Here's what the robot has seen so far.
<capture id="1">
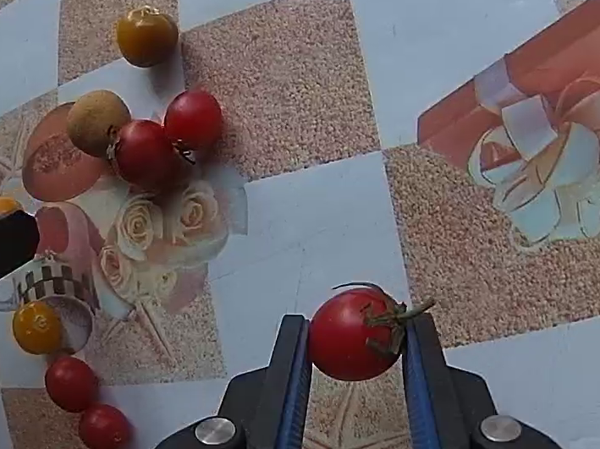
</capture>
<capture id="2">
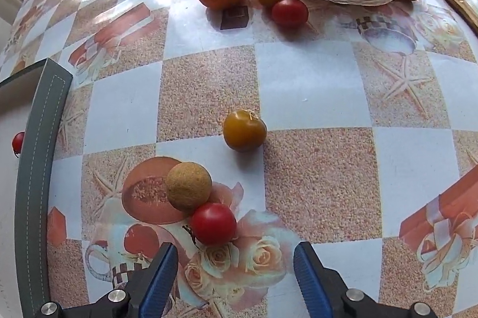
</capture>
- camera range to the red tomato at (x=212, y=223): 12 centimeters
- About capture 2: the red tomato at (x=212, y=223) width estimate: 2 centimeters
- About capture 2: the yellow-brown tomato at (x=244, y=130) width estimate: 2 centimeters
